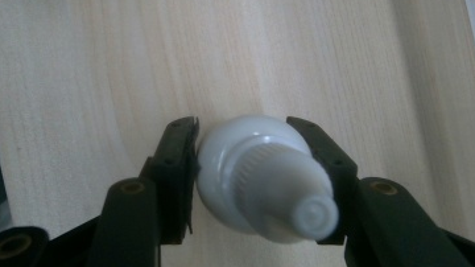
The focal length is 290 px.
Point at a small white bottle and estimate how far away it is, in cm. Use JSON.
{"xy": [260, 176], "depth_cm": 7.1}
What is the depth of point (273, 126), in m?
0.09
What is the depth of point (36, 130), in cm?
11.7
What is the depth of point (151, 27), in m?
0.12
